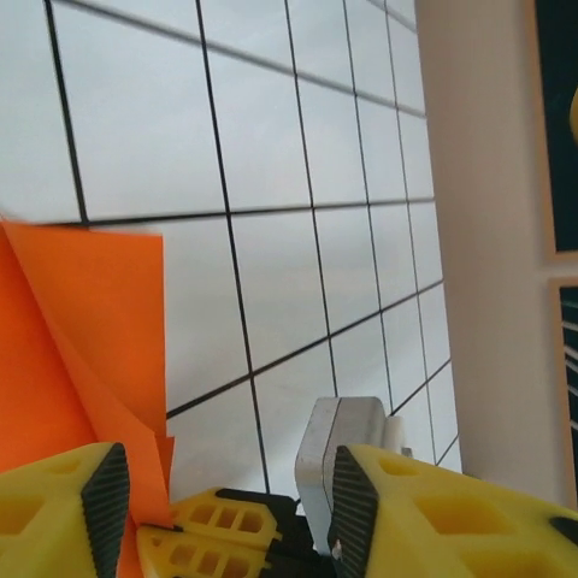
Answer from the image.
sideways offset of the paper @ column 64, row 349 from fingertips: 7 centimetres to the left
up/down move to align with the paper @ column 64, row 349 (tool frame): 4 centimetres down
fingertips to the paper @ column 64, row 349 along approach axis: 10 centimetres
